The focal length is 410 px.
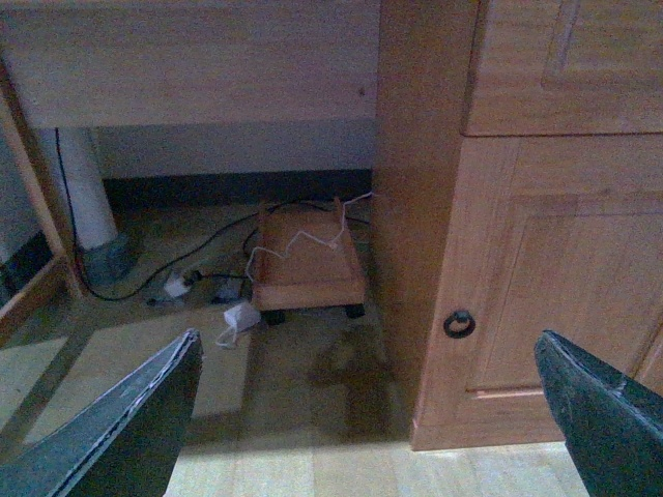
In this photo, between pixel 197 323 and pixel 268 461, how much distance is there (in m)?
0.416

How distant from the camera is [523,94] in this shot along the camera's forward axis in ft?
1.261

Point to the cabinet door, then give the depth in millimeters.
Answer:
(539,290), 518 millimeters

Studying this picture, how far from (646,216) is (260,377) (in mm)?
690

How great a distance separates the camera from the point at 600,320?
0.550 meters

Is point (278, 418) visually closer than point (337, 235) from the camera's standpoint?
Yes

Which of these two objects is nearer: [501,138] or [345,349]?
[501,138]

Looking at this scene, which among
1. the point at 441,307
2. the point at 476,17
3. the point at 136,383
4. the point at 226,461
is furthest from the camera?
the point at 226,461

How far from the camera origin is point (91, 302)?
1.032m

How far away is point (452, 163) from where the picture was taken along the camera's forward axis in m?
0.438

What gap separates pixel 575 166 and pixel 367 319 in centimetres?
63.3

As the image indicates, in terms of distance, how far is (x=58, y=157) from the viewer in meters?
0.918

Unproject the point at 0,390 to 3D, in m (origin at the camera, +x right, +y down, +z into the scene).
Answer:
(-0.643, 0.267, 0.793)

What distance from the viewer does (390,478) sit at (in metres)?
0.649

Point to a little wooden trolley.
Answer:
(309, 270)

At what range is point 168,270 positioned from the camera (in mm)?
1168

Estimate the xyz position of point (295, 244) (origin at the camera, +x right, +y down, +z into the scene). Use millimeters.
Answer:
(-101, -24, 1160)

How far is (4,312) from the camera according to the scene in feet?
2.636
